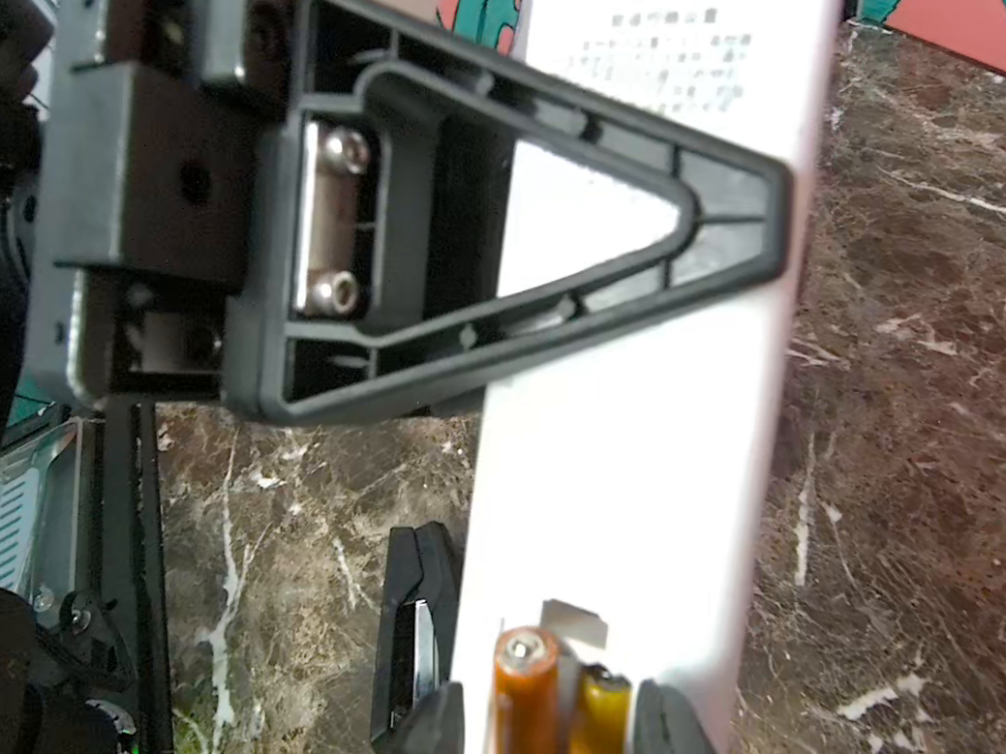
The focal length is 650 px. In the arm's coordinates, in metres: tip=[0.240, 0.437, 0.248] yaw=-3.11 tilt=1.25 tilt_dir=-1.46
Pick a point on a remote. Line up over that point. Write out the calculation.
Remote: at (660, 406)
Going straight down, the gripper lands at: (542, 731)
Gap right in the picture ≈ 0.025 m
Gap up in the picture ≈ 0.034 m
Picture right, in the arm's axes = (cos(yaw), sin(yaw)) = (cos(-3.11), sin(-3.11)) = (-1.000, -0.032)
Picture up, in the arm's axes = (-sin(yaw), cos(yaw)) = (0.032, -1.000)
Move = gap right × picture right + gap up × picture up = 0.025 × (-1.000, -0.032) + 0.034 × (0.032, -1.000) = (-0.024, -0.035) m
New position = tip + move = (0.240, 0.437) + (-0.024, -0.035) = (0.216, 0.402) m
Length of the move = √((-0.024)² + (-0.035)²) = 0.042 m
Already lined up (within 0.02 m)? 0.042 ≥ 0.02, so no
